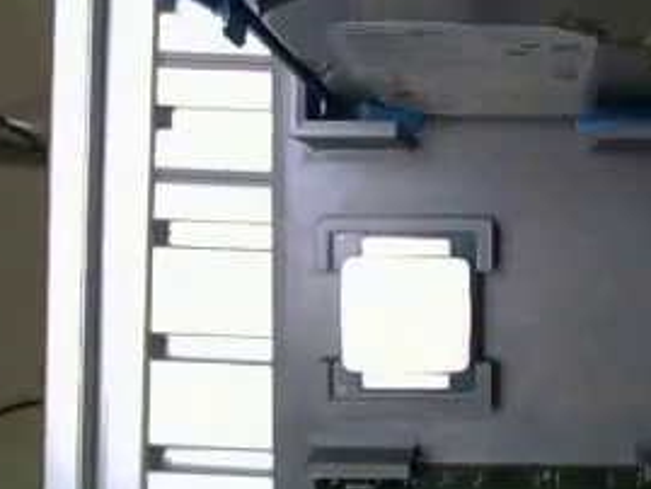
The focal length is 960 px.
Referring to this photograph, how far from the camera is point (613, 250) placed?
30.8cm

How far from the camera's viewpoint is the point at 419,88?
0.874 feet

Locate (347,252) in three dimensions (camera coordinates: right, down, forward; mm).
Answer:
(8, 3, 316)

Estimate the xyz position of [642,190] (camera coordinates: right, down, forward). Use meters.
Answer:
(0.105, -0.018, 0.306)

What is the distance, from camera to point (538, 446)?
0.31 metres

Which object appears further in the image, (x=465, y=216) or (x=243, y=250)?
(x=243, y=250)

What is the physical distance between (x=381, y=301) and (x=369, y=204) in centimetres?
3.5

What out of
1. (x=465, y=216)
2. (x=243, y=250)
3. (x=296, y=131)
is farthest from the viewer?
(x=243, y=250)

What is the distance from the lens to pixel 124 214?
352 mm

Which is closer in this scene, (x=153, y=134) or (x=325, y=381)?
(x=325, y=381)

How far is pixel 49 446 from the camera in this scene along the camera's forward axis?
14.03 inches

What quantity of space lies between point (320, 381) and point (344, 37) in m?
0.14

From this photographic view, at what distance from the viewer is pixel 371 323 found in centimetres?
31.1

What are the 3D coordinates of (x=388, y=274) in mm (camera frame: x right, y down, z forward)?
(21, 10, 310)

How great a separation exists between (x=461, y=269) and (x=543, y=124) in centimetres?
5.7

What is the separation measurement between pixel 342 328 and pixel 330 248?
2.6 centimetres

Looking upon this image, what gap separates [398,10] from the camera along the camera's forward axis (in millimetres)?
190

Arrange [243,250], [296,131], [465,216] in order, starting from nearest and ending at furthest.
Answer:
[296,131]
[465,216]
[243,250]

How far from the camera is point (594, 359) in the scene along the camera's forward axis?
0.31 metres

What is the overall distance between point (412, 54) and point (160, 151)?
145 millimetres

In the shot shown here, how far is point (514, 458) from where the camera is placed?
0.32m

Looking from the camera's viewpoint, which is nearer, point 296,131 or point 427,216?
point 296,131

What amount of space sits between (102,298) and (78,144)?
0.179 feet
